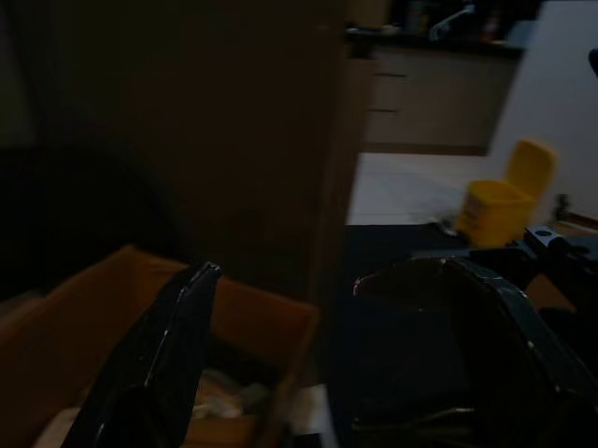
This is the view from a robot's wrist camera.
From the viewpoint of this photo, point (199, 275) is 92 mm away.
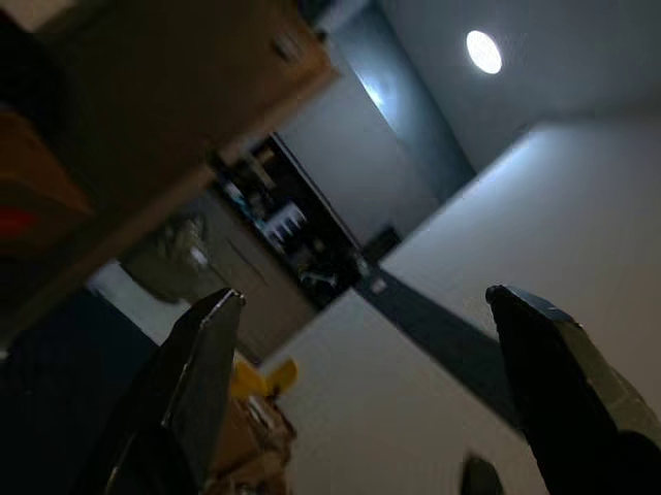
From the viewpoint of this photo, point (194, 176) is 1222 mm away.
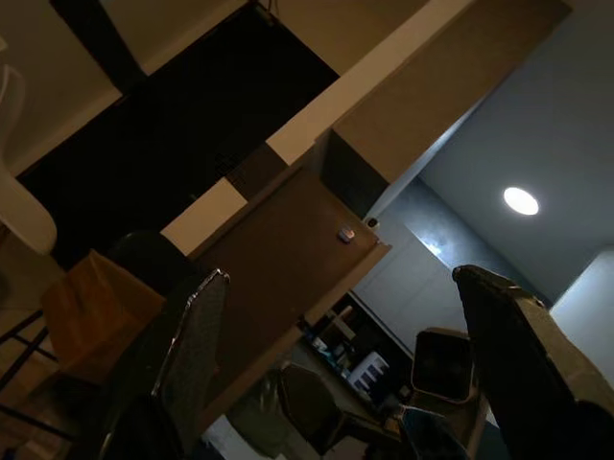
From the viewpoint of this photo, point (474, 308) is 101 mm away.
